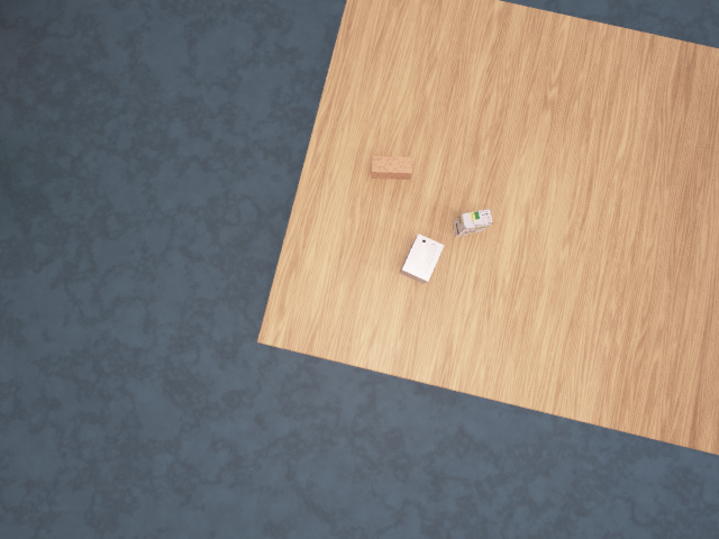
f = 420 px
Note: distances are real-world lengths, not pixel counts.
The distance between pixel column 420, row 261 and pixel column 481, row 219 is 5.2 inches.
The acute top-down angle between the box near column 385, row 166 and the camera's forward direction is 87 deg.
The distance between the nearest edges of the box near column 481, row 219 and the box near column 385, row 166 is 4.8 inches.
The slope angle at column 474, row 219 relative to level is 1 deg.
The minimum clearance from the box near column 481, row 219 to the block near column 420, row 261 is 1.6 inches.
